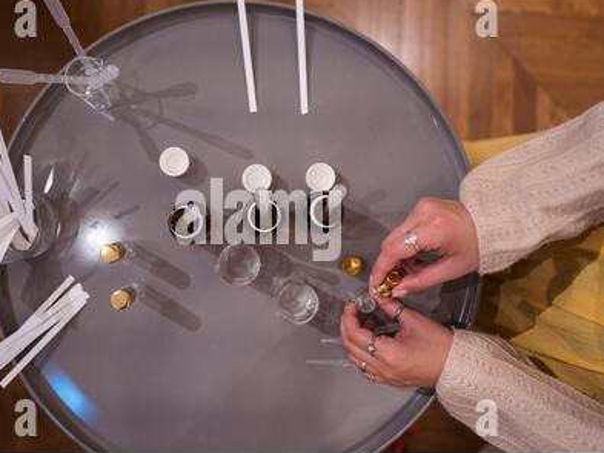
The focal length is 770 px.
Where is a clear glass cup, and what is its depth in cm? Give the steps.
Pixel: (43, 232)
Endpoints: (9, 263), (54, 208)
Apparent span = √((54 − 9)² + (263 − 208)²) = 71 px
Physical span ≈ 8.1 cm
Depth = focal length × physical span / apparent span = 770 × 8.1 / 71 = 87.8 cm
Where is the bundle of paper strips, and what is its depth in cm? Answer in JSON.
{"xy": [37, 330], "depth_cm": 89.5}
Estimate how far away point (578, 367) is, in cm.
89.3
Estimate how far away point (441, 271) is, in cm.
83.2
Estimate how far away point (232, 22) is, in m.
0.90
